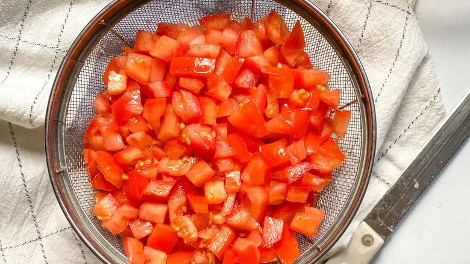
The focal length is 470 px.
please estimate depth for the red tomato piece near (192, 66)
Answer in inches. Tell me briefly.
Roughly 11.2 inches.

Estimate depth: pixel (132, 117). Answer in inches. Tell me briefly.
Roughly 11.7 inches.

How far back from the lens is pixel (451, 191) (inches)? Answer in a sentence.
It's 13.7 inches away.

If I'm looking through this camera, how far away is pixel (238, 7) (inches)? Tell me briefly.
Around 12.9 inches.

How far is pixel (20, 164) located from the red tomato piece near (192, 66) (inches)? Tell me briefly.
About 6.1 inches, straight-line.

How far back from the lens is pixel (20, 164) (inches)? Tell me briefly.
About 13.4 inches from the camera.

